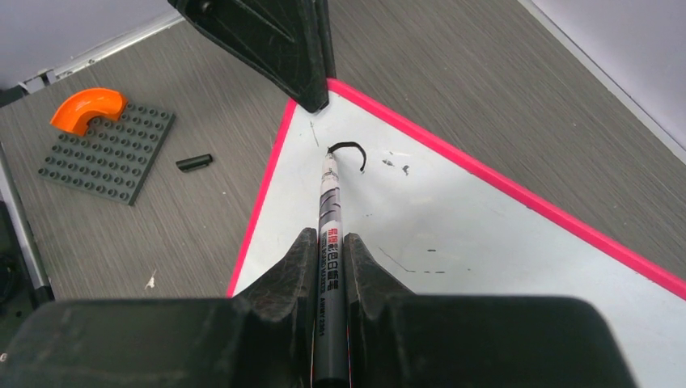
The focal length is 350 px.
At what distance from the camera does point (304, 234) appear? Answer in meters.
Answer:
0.141 meters
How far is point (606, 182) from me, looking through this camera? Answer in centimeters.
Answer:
41.0 centimeters
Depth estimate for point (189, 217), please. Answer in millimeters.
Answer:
410 millimeters
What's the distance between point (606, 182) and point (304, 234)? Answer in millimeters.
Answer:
427 millimeters
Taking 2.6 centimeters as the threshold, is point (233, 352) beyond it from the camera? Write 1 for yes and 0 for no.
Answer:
1
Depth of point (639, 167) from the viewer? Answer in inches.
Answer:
16.3 inches
